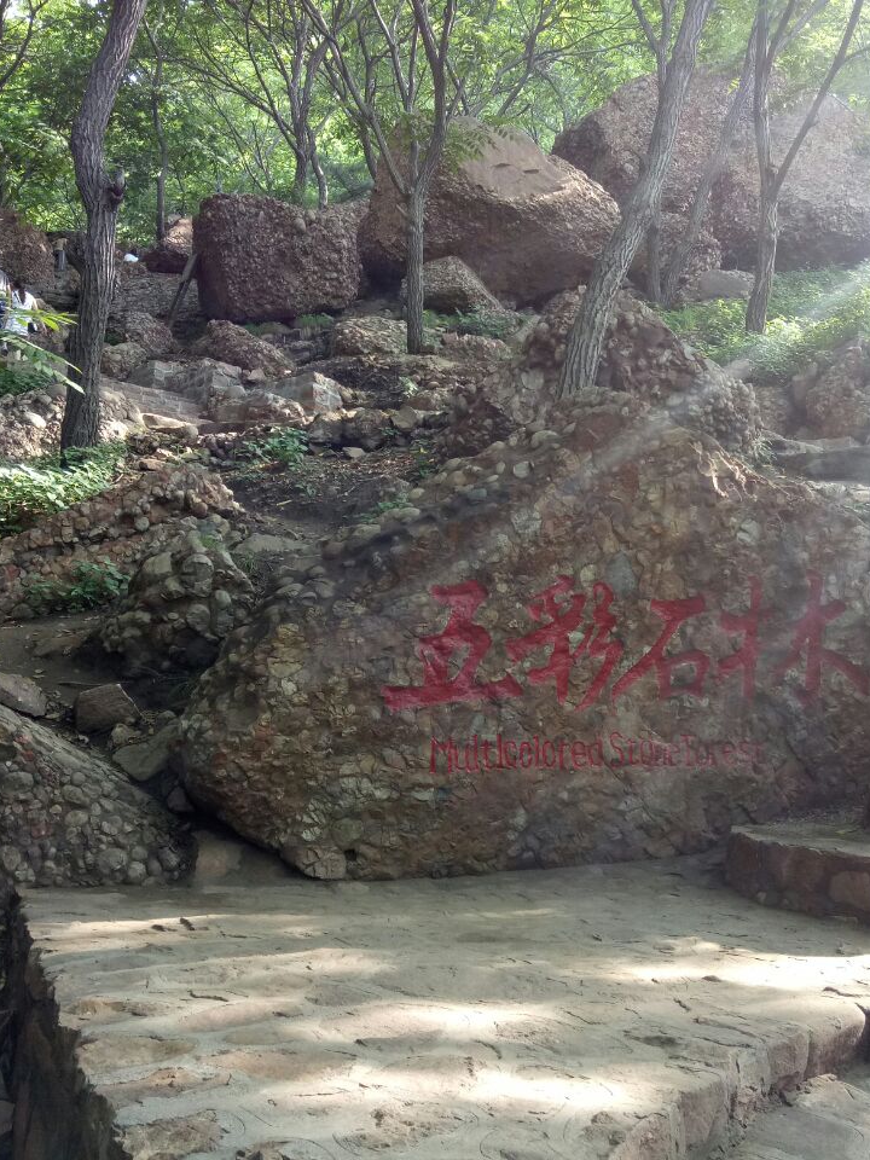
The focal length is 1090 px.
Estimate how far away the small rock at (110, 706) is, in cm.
514.5
